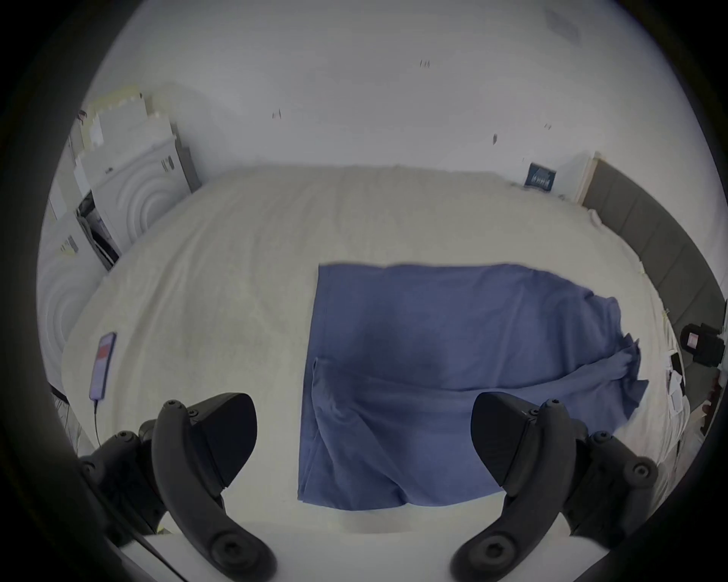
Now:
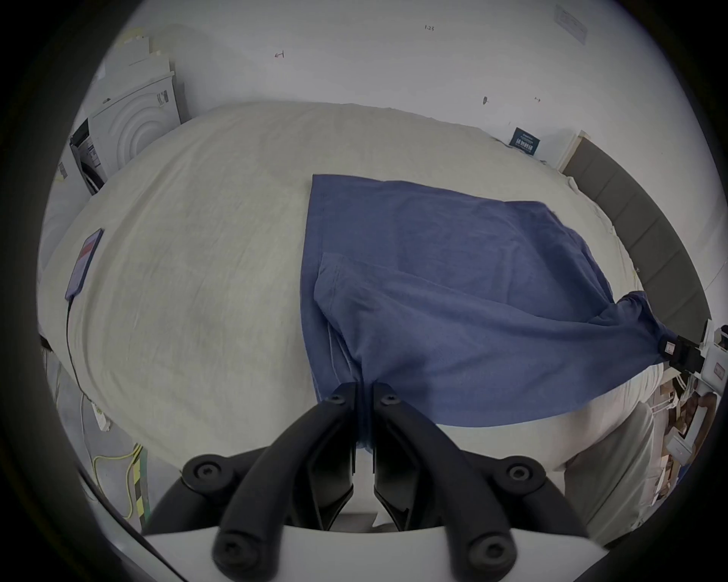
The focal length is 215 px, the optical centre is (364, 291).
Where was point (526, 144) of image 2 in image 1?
[542, 180]
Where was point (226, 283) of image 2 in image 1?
hidden
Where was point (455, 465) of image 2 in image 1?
on the gripper
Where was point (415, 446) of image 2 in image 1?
on the gripper
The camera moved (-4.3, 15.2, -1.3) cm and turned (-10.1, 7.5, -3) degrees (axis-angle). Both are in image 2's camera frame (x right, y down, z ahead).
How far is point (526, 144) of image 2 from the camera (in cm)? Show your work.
Match in image 1: (542, 180)
Lens distortion: too large to triangulate
Depth by eye ~ 76.4 cm
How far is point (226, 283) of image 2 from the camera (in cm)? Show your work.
Match in image 1: hidden, so can't triangulate
Depth by eye ~ 19.4 cm
